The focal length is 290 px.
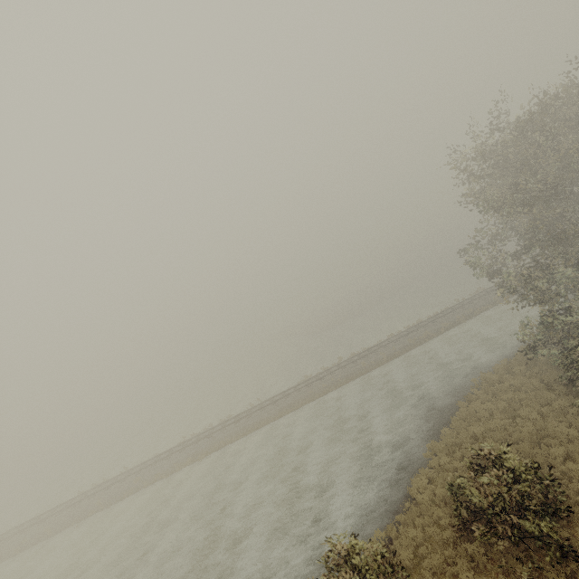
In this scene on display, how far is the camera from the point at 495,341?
25.0 m

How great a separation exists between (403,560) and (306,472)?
29.1ft

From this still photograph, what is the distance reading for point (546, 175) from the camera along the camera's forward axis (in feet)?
47.2

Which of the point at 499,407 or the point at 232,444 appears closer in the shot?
the point at 499,407

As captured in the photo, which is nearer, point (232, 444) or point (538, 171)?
point (538, 171)

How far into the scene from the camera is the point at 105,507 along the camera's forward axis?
25.1m

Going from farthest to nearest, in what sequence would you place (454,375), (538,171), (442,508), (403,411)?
(454,375), (403,411), (538,171), (442,508)

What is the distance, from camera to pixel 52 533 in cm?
2430

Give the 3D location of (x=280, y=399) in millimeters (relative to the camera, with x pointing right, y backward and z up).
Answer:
(-1013, -30875, -11723)

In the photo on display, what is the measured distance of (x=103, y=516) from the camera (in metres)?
24.6

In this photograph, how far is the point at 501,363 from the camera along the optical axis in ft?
66.2

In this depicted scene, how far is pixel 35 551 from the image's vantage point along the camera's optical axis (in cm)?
2358

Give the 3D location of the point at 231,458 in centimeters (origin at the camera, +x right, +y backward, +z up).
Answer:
(-501, -2488, -1450)

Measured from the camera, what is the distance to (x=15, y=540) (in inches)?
973

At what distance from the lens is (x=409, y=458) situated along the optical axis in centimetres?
1561

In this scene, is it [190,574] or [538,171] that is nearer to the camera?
[538,171]

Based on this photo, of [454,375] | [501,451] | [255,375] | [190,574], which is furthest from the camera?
[255,375]

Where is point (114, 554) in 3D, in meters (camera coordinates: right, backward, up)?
(-11.39, -18.84, -17.22)

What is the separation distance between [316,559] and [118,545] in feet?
51.9

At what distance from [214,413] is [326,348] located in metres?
20.1
